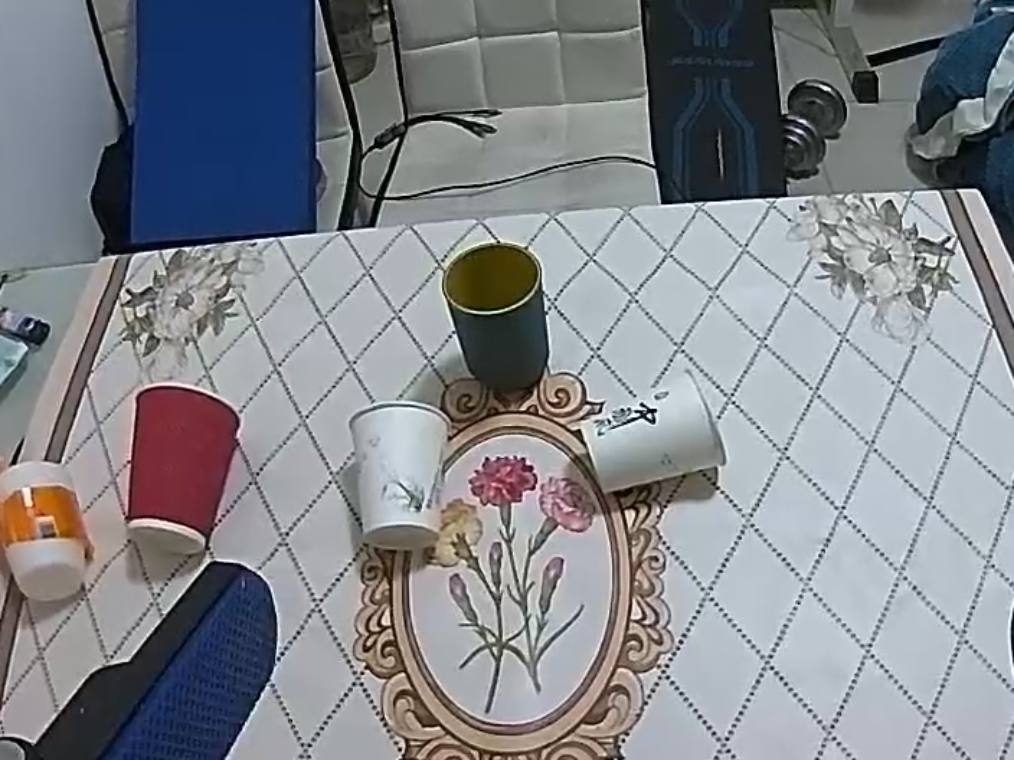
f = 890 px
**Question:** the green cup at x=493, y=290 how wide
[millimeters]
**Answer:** About 67 mm

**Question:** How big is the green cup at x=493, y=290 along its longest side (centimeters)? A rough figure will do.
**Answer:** About 12 cm

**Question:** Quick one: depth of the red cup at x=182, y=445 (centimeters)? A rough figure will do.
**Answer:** About 61 cm

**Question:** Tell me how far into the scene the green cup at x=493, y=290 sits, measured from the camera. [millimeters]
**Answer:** About 684 mm

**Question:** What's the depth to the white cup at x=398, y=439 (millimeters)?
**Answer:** About 614 mm

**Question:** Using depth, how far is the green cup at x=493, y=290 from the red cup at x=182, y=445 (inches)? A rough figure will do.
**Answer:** About 11 in

